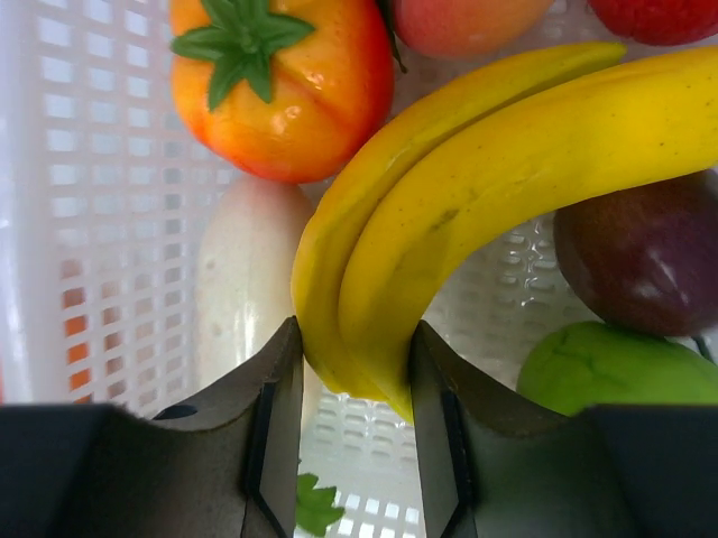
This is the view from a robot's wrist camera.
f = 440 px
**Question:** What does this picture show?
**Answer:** A black gripper is closing on yellow bananas in a white perforated basket holding other fruits and vegetables, which look like toys.

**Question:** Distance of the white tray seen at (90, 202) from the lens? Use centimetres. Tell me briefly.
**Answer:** 15.6 centimeters or so.

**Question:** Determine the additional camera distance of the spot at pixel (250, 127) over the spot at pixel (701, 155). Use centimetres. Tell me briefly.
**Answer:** 4.6 centimeters behind.

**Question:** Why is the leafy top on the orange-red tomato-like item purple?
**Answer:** It isn't purple; the leafy top is green.

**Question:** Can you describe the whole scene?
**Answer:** Two dark gripper fingers reach into a white plastic basket with rows of holes and hold the end of some yellow bananas. Around the bananas are an orange-red tomato-like item with a green leafy top, a long white item, a dark purple round item, a green one and parts of red ones at the top. A small green leafy piece shows near the bottom.

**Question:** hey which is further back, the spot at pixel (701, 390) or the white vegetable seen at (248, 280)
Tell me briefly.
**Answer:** It's the white vegetable seen at (248, 280).

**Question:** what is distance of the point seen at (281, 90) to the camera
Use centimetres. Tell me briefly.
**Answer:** Its depth is about 13.6 centimeters.

